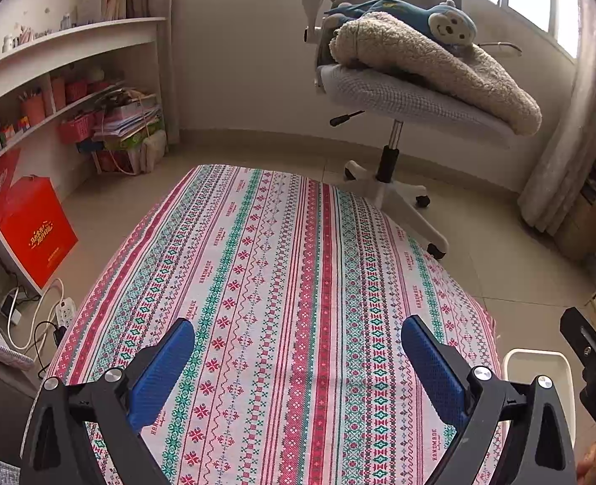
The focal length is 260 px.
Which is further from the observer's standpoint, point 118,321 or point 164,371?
point 118,321

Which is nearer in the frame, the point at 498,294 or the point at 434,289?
the point at 434,289

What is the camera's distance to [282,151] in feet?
4.07

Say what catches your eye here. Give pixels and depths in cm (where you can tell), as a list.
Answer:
- red bag [31, 227]
- patterned tablecloth [270, 289]: 34.2 cm

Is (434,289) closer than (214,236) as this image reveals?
Yes

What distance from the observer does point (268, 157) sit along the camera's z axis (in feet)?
3.89

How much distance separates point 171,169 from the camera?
108.2 centimetres

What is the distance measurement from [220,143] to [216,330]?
3.939ft

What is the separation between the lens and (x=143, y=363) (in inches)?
2.79

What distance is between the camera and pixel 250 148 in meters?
1.24

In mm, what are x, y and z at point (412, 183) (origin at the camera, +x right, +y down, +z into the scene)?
(556, -291, 1149)

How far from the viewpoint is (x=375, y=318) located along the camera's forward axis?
1.067 feet

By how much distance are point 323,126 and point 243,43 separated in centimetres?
56.8

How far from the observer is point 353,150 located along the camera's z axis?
1217 mm

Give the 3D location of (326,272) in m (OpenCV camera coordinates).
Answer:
(0.042, 0.043, 0.373)

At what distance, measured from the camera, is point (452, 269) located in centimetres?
76.4

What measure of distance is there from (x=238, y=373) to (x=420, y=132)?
4.189 feet

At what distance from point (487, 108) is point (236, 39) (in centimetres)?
106.1
